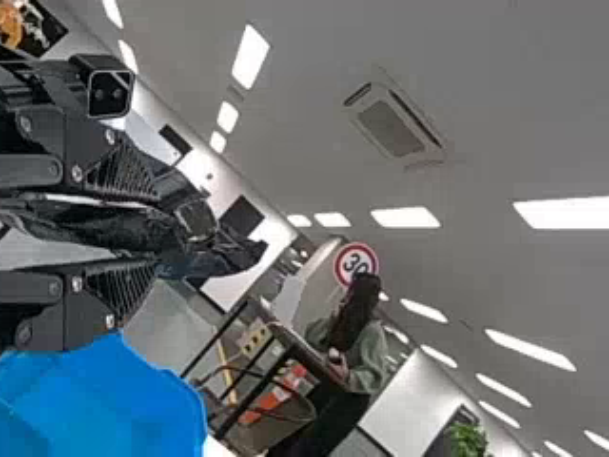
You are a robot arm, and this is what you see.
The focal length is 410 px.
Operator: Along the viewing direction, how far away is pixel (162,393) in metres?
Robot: 0.59m
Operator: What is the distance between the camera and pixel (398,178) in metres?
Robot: 4.01m
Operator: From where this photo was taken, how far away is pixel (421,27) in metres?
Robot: 2.41m
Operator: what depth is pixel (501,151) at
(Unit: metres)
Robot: 2.76m
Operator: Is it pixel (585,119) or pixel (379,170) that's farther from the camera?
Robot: Pixel (379,170)
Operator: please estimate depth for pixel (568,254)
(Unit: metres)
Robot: 3.14m
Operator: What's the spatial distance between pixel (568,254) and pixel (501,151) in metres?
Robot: 1.05m
